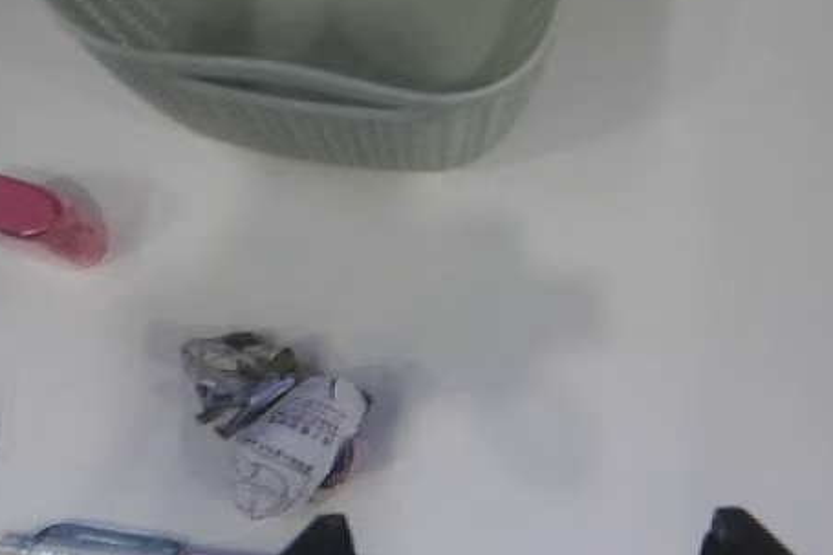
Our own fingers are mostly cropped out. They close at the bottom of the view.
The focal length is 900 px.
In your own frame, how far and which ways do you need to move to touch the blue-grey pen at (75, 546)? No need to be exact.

14 cm left; 11 cm down; 15 cm forward.

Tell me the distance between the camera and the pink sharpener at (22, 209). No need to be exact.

About 29 cm.

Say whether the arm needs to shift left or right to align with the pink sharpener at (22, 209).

Left.

